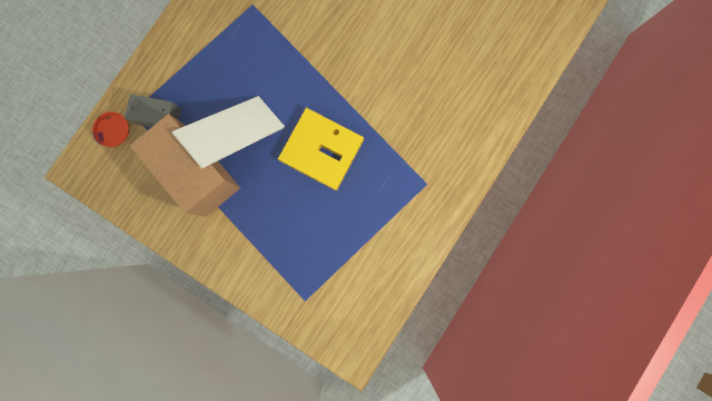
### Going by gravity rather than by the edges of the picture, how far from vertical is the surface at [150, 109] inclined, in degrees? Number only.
90

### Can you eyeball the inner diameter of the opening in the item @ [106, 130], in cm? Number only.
5.6

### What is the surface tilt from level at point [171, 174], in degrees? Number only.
0

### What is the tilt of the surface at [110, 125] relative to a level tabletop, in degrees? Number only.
0

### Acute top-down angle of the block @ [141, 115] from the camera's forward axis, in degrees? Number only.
78

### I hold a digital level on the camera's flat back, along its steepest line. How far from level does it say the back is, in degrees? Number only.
5

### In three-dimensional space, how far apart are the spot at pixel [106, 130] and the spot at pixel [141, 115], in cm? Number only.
8.8

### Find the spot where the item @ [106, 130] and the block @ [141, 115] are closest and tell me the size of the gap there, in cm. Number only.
0.9

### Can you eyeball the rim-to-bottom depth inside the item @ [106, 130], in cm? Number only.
0.7

